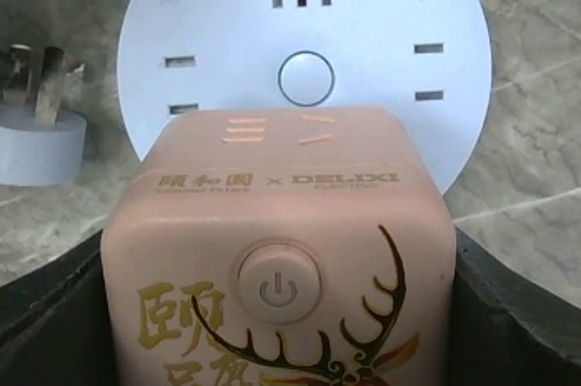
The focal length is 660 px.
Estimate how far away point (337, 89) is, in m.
0.175
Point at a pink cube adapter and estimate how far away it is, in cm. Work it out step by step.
Location: (282, 316)
Endpoints: (108, 301), (448, 292)
Apparent span = √((448 − 108)² + (301 − 292)²) = 340 px
Physical span ≈ 5.4 cm
Distance from the camera = focal length × physical span ÷ apparent span = 660 × 5.4 ÷ 340 = 10.5 cm
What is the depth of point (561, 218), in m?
0.216
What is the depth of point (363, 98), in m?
0.176
